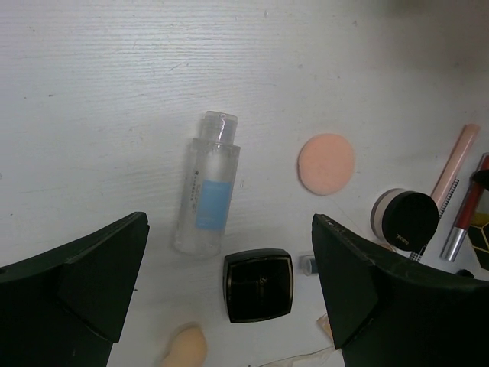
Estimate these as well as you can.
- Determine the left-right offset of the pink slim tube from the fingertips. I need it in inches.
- Close to 10.2 inches right.
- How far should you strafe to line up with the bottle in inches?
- For the bottle: 0.7 inches left.
